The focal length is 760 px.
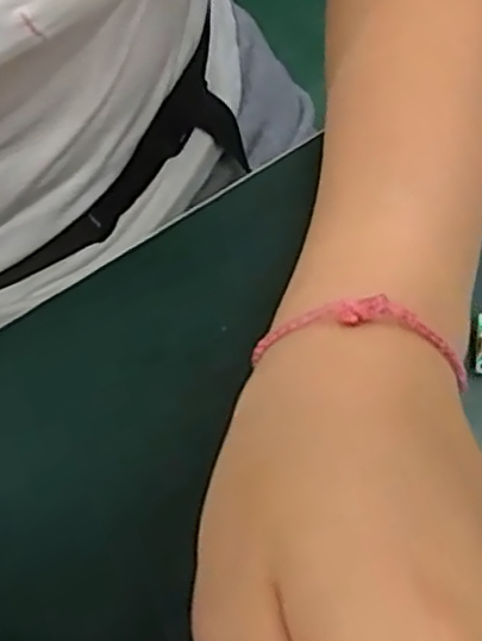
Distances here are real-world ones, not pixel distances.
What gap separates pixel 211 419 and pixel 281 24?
29.3 cm

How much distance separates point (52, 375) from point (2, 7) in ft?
0.413

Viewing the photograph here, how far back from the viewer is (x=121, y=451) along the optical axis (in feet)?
0.855

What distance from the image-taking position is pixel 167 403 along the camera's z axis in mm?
261

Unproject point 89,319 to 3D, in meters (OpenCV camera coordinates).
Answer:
(-0.049, -0.003, 0.269)

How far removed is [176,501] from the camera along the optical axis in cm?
25.4

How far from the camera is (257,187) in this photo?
253mm

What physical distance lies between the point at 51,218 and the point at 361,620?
249mm

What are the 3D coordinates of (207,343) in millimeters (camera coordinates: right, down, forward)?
(-10, 5, 260)

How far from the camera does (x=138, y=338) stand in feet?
0.873

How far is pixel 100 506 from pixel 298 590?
5.18 inches

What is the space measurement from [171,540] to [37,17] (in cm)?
15.5

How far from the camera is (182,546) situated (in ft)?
0.822

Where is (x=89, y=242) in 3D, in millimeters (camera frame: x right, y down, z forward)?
(-68, -38, 361)

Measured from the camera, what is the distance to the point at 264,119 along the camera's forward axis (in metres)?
0.430

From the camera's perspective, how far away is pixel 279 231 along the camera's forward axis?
0.818 feet

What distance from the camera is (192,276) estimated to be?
10.37 inches

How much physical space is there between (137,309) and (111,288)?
0.039ft
